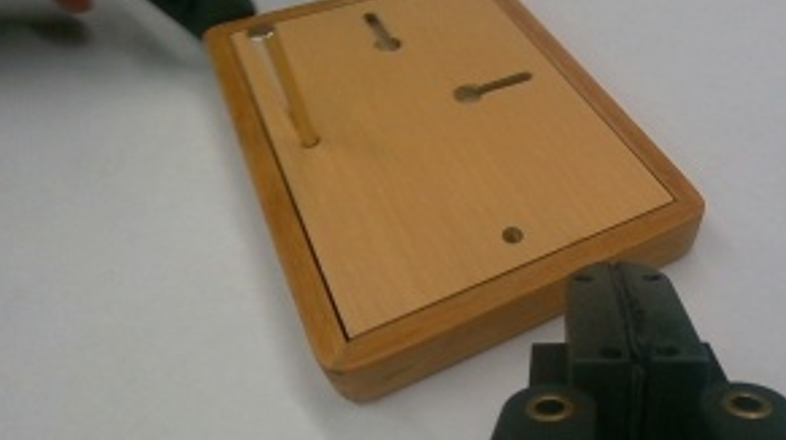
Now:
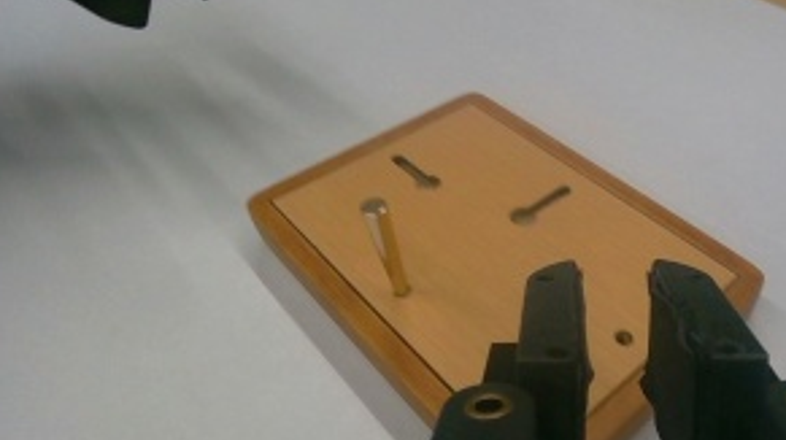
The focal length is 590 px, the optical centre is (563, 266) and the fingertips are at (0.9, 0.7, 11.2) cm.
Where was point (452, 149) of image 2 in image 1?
[429, 16]
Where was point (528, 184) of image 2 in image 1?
[489, 64]
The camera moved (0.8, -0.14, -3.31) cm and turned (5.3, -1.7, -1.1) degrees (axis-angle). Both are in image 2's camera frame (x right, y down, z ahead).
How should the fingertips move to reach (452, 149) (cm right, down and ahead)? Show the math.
In image 1: (429, 16)
Lens distortion: too large to triangulate
Depth by eye ≈ 25.9 cm
Right of the camera = (x − centre x) × depth / focal length = (452 − 563) × 25.9 / 590 = -4.9 cm
Down from the camera = (y − centre y) × depth / focal length = (149 − 266) × 25.9 / 590 = -5.1 cm
From the fingertips = (right, down, depth) − fingertips = (-4.9, -5.1, 25.9) − (0.9, 0.7, 11.2) = (-5.8, -5.8, 14.7) cm
Between the fingers? no
